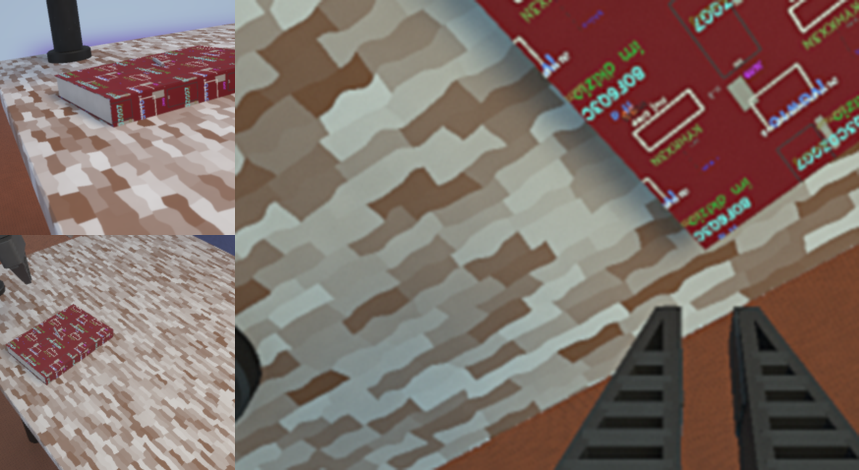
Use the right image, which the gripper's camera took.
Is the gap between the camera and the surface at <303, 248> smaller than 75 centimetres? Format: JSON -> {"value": true}
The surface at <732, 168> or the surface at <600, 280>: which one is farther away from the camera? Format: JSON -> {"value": "surface at <600, 280>"}
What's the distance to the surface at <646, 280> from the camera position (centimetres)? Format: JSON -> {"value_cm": 36.5}
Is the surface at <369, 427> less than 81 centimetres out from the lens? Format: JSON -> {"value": true}
